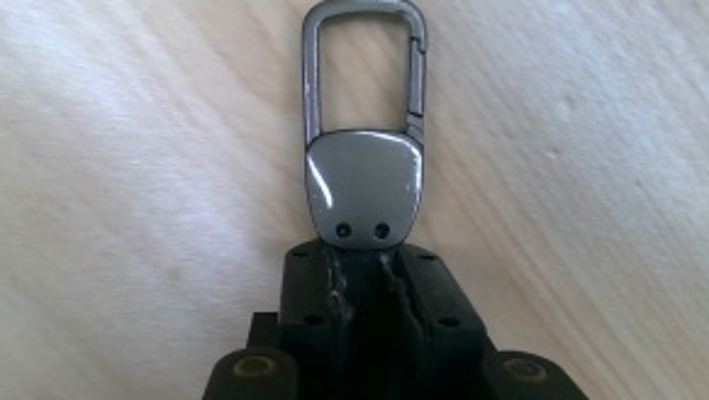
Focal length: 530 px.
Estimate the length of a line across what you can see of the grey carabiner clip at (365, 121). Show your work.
Physical size ≈ 2.1 cm
Opposite edges: (305, 121), (422, 121)
Size in pixels = 422 − 305 = 117 px
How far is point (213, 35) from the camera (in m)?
0.094
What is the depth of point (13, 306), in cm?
11.2
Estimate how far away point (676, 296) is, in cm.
10.7
